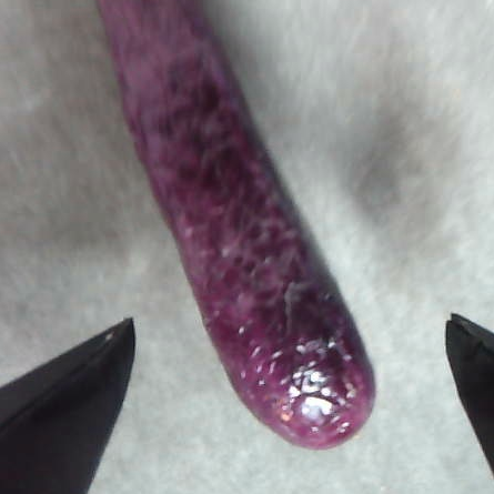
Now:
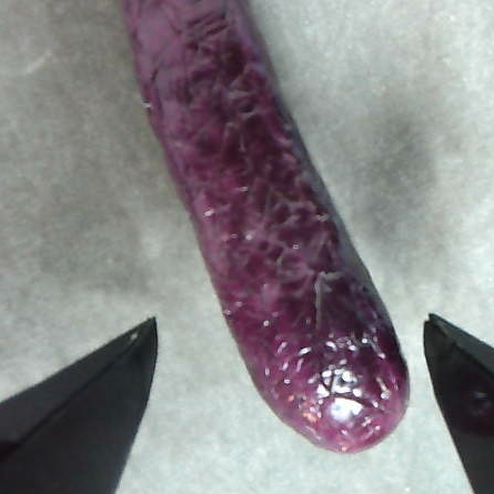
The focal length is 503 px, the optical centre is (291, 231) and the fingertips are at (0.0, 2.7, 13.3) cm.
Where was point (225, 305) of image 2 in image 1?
[205, 315]
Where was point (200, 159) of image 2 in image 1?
[180, 184]
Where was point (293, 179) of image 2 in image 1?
[264, 200]
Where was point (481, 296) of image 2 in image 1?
[445, 305]
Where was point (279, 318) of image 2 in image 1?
[253, 325]
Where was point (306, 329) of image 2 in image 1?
[278, 334]
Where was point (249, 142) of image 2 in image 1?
[224, 169]
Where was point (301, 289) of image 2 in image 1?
[273, 298]
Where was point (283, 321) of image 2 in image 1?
[257, 328]
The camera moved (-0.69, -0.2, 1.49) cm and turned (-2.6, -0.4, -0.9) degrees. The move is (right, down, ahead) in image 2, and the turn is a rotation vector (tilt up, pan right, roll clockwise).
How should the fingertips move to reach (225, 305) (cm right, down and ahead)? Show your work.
Match in image 1: (205, 315)
Lens distortion: small
With the camera's turn undone = (205, 315) rotated by (2.6, 0.4, 0.9) degrees = (208, 290)
Shift in x = 208 − 225 = -17 px
Pixels from centre = 208 − 291 = -83 px
Depth = (focal length × move right − pixels from centre × move ahead) / shift = (503 × (-0.69) − (-83) × 1.49) / (-17) = (-347.07 − (-123.67)) / (-17) = -223.4 / (-17) = 13.1 cm
Right of the camera = (x − centre x) × depth / focal length = (225 − 291) × 13.1 / 503 = -1.7 cm
Down from the camera = (y − centre y) × depth / focal length = (305 − 231) × 13.1 / 503 = 1.9 cm
Offset = (right, down, depth) − fingertips = (-1.7, 1.9, 13.1) − (0.0, 2.7, 13.3) = (-1.7, -0.8, -0.2) cm
Between the fingers? yes
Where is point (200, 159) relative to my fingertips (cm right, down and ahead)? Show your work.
Match in image 1: (180, 184)
Lens distortion: small
With the camera's turn undone = (180, 184) rotated by (2.6, 0.4, 0.9) degrees = (184, 159)
Shift in x = 184 − 200 = -16 px
Pixels from centre = 184 − 291 = -107 px
Depth = (focal length × move right − pixels from centre × move ahead) / shift = (503 × (-0.69) − (-107) × 1.49) / (-16) = (-347.07 − (-159.43)) / (-16) = -187.64 / (-16) = 11.7 cm
Right of the camera = (x − centre x) × depth / focal length = (200 − 291) × 11.7 / 503 = -2.1 cm
Down from the camera = (y − centre y) × depth / focal length = (159 − 231) × 11.7 / 503 = -1.7 cm
Offset = (right, down, depth) − fingertips = (-2.1, -1.7, 11.7) − (0.0, 2.7, 13.3) = (-2.1, -4.4, -1.6) cm
Between the fingers? no
